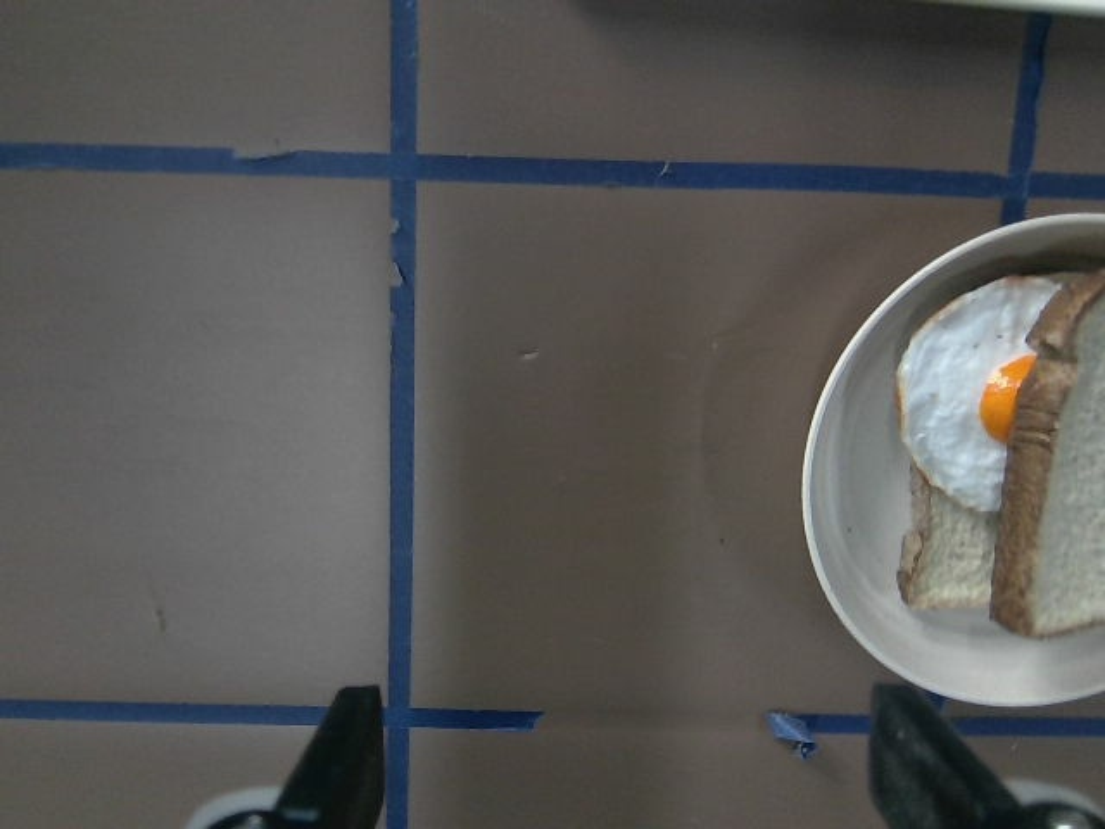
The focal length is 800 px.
In this shot, the vertical image direction of the bread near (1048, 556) with respect to the fried egg is down.
The translation of the bread near (1048, 556) that puts it where the plate near (957, 655) is, in camera coordinates, is 1.1 cm left, 5.1 cm down and 4.7 cm forward.
